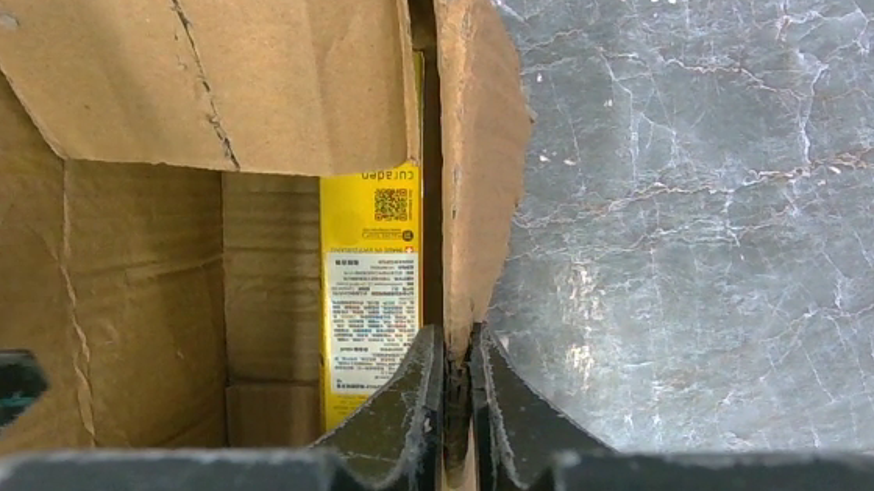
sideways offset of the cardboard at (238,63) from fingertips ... left by 4.9 cm
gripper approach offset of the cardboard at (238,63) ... 4.4 cm
